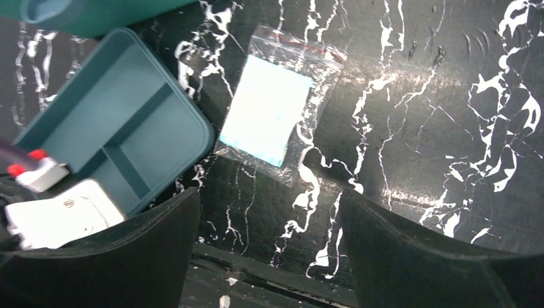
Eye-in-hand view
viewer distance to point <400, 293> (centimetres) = 8
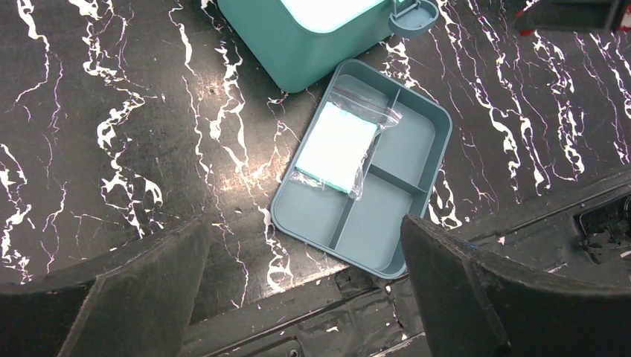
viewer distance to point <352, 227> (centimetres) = 36
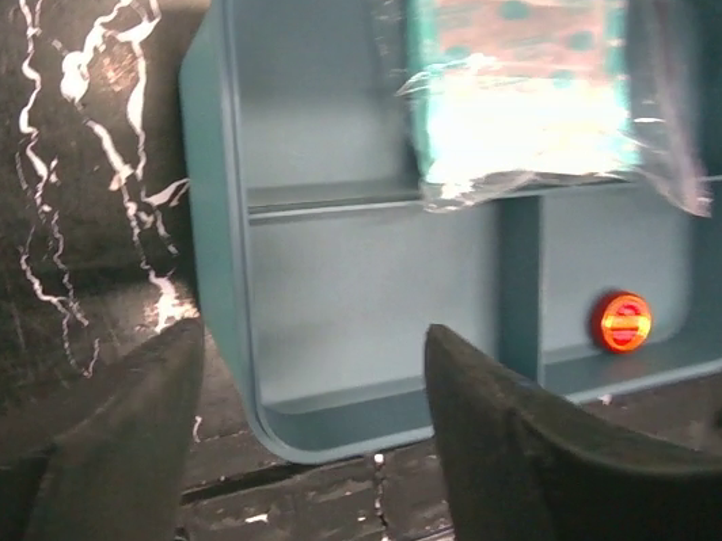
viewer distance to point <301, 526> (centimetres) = 33
